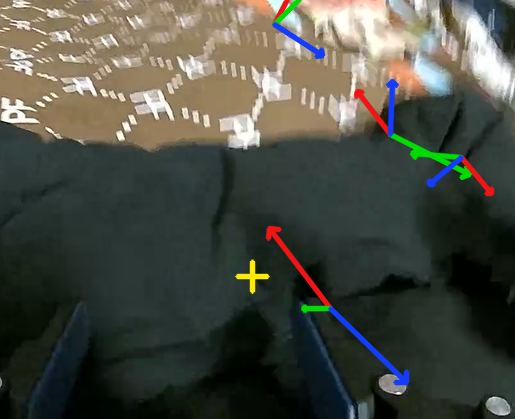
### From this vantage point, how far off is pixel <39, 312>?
About 0.113 m

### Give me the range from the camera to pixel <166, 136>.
About 0.272 m

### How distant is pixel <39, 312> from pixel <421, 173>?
About 0.218 m

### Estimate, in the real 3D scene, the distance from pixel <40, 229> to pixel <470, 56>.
About 1.177 m

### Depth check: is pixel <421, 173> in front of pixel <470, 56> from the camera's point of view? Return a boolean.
True

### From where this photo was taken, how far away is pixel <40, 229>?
About 0.130 m

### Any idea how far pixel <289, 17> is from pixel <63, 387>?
About 0.727 m

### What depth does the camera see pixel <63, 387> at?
About 0.079 m

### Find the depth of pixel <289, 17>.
About 0.675 m

